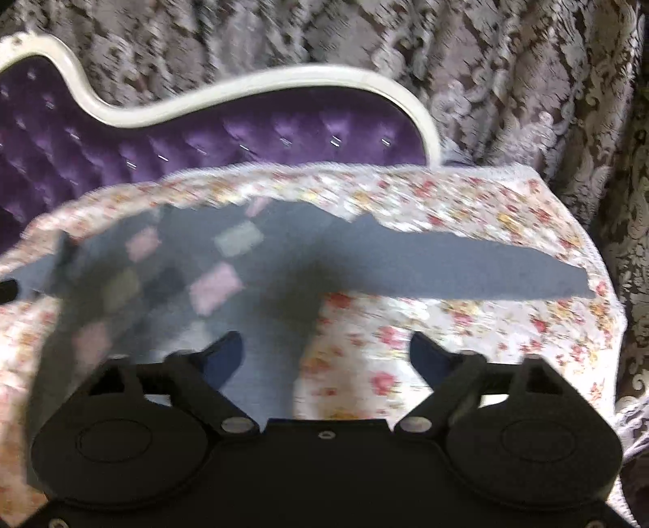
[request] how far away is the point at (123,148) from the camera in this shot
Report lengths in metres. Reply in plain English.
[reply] In this image, the depth of the point at (123,148) is roughly 0.539 metres.
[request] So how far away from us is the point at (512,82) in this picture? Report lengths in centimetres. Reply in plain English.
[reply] The range from the camera to the point at (512,82) is 44.7 centimetres.
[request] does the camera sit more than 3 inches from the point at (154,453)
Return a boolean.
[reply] False
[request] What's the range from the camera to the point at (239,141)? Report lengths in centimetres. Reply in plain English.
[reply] From the viewpoint of this photo, the point at (239,141) is 54.1 centimetres away.
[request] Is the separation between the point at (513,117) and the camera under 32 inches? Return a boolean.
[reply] True
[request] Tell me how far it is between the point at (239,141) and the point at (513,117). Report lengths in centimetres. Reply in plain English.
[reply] As the crow flies, the point at (239,141) to the point at (513,117) is 56.1 centimetres.
